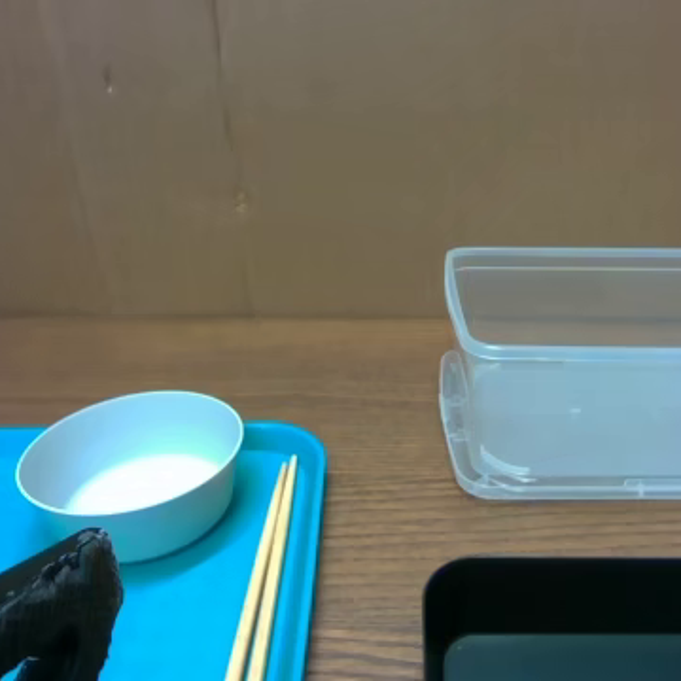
If the camera rolled a half turn around its lens axis, which side of the image would the black tray at pixel column 530, row 617 be on, left or right?
left
Should the camera pan right to bring the white bowl at pixel column 125, row 471 to the centre of the shot?
no
